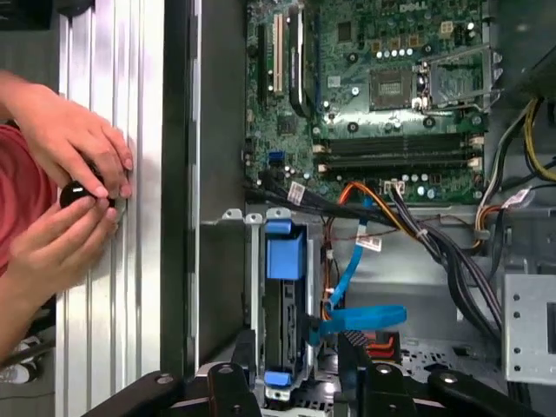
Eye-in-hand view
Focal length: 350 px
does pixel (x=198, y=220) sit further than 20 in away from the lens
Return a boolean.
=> false
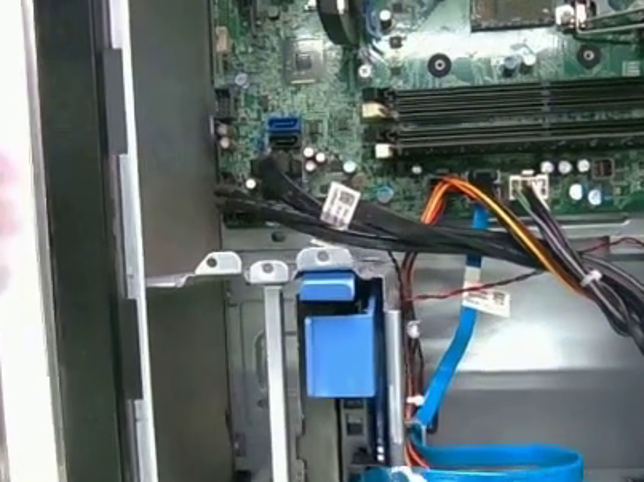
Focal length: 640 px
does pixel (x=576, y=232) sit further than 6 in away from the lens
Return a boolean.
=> true
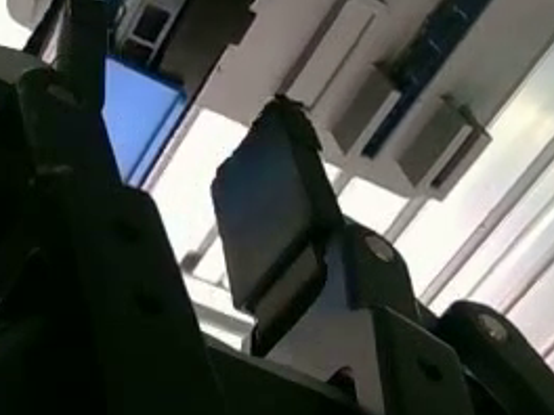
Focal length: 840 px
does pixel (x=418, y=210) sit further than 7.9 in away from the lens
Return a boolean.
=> true
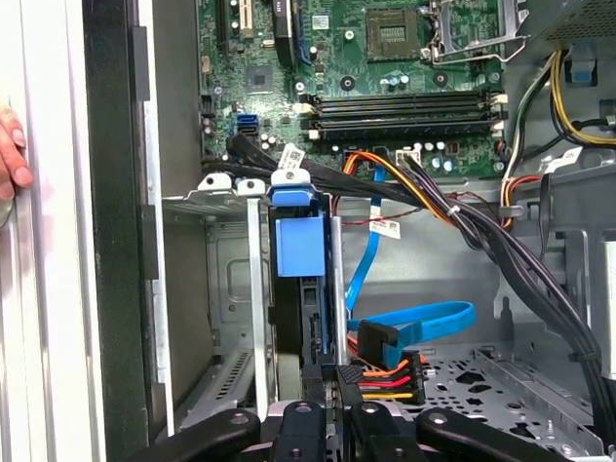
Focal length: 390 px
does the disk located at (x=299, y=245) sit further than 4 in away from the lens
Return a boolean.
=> true
